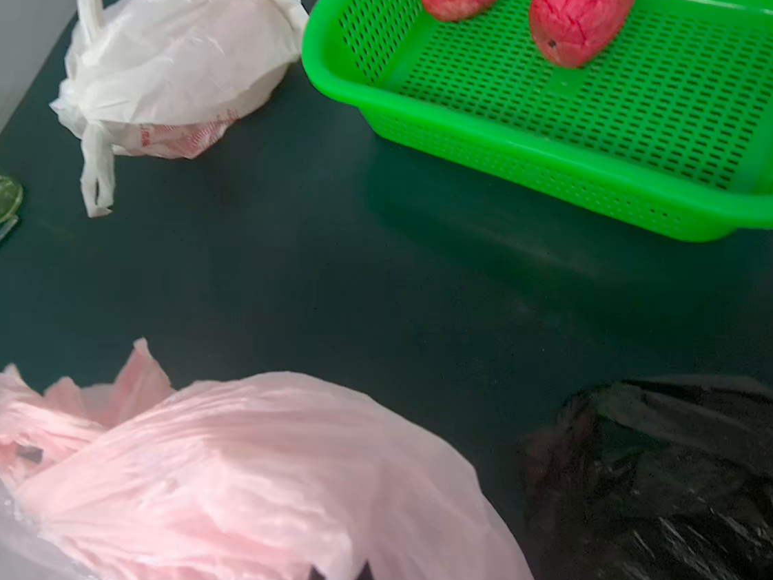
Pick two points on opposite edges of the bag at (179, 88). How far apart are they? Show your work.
Real size: about 20.6 cm
Edges: (58, 97), (278, 82)
Size in pixels = sqrt((278 - 58)^2 + (97 - 82)^2) = 221 px
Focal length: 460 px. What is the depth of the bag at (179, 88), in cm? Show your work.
Depth = focal length * real size / size in pixels = 460 * 20.6 / 221 = 42.9 cm
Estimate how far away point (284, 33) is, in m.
0.446
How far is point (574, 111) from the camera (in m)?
0.395
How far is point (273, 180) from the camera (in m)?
0.474
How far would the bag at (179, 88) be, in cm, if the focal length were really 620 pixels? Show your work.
Depth = focal length * real size / size in pixels = 620 * 20.6 / 221 = 57.8 cm
